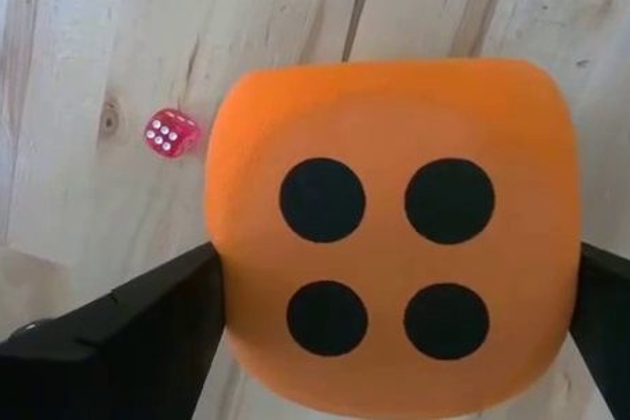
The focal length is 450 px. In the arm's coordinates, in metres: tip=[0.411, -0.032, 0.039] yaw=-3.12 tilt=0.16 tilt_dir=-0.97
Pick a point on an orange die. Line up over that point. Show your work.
Orange die: pixel (225, 267)
Spot straight below the gripper: (396, 253)
Error right in the image ≈ -0.036 m
Error up in the image ≈ 0.002 m
Image right, in the arm's axes = (cos(yaw), sin(yaw)) = (cos(-3.12), sin(-3.12)) = (-1.000, -0.022)
Image up, in the arm's axes = (-sin(yaw), cos(yaw)) = (0.022, -1.000)
Move = error right × image right + error up × image up = -0.036 × (-1.000, -0.022) + 0.002 × (0.022, -1.000) = (0.036, -0.001) m
Goal = tip + move = (0.411, -0.032) + (0.036, -0.001) = (0.447, -0.033) m
Distance to move = √(0.036² + (-0.001)²) = 0.036 m
Lined up before moving (within 0.02 m)? 0.036 ≥ 0.02, so no
